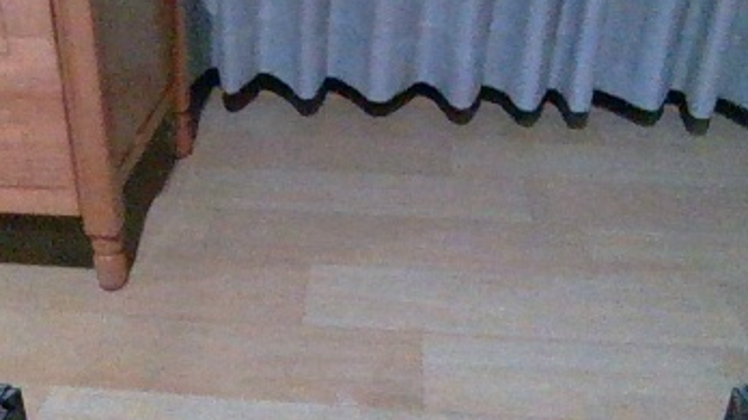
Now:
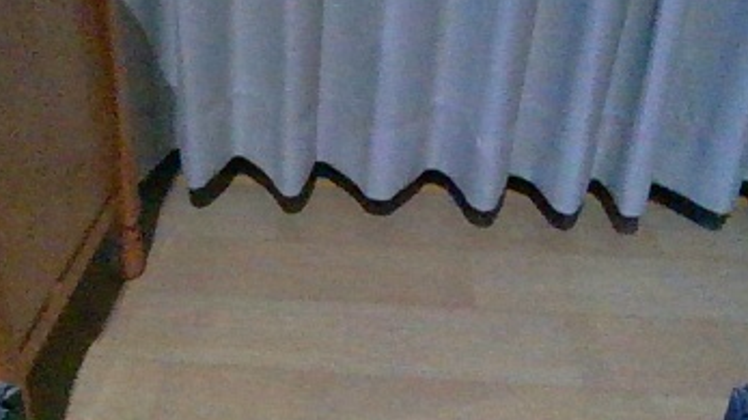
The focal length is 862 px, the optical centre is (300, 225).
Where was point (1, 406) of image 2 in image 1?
on the gripper
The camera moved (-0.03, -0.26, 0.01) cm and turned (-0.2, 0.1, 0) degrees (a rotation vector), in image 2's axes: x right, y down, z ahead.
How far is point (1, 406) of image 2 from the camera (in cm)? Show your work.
Match in image 1: it moves with the camera, so can't triangulate
Estimated depth ≈ 9.3 cm
